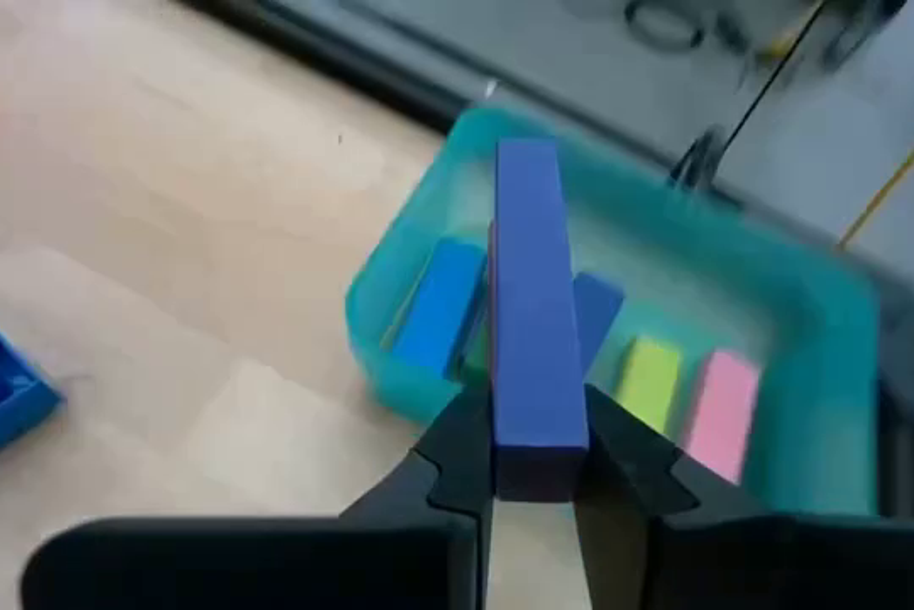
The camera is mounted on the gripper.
Width-wise, the long purple bar at (528, 305) comes in at 0.014 metres.
From the lens, the long purple bar at (528, 305) is about 0.099 metres away.
